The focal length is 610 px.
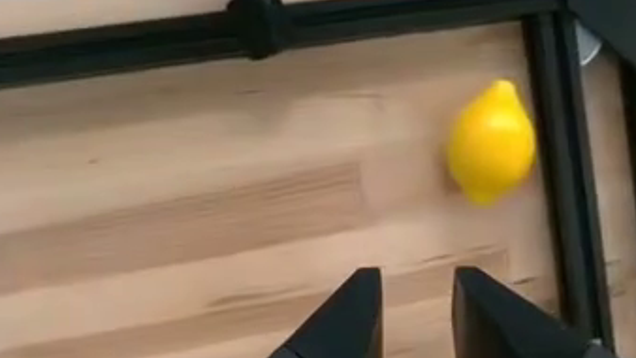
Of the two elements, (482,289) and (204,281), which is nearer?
(482,289)

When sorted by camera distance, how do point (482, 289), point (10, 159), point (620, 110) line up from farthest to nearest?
point (620, 110), point (10, 159), point (482, 289)

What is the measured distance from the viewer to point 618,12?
31.8 centimetres

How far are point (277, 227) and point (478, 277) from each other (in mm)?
233

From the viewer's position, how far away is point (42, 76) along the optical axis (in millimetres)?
298

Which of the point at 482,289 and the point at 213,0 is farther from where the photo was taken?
the point at 213,0

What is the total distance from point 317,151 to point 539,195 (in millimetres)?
131

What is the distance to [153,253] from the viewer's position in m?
0.319

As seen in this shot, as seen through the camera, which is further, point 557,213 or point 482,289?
point 557,213

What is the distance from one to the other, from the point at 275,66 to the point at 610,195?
20.7cm

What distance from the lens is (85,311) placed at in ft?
1.037

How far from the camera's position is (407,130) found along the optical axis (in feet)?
1.093

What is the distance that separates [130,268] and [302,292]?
0.293 feet

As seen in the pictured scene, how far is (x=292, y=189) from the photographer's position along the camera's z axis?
32.7cm

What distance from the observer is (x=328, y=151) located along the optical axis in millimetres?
328

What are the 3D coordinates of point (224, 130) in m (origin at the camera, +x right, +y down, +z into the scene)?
(-0.048, -0.025, 0.322)

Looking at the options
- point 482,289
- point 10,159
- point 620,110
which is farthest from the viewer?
point 620,110

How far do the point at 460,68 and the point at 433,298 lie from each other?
12.9 cm

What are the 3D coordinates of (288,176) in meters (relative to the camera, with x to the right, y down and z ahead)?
(-0.015, -0.001, 0.326)

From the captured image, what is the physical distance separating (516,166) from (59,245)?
23.4cm

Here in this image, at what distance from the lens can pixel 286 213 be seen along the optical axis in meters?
0.327

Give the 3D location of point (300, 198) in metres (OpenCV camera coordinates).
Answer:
(-0.009, 0.011, 0.327)

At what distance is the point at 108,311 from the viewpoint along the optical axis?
317 mm
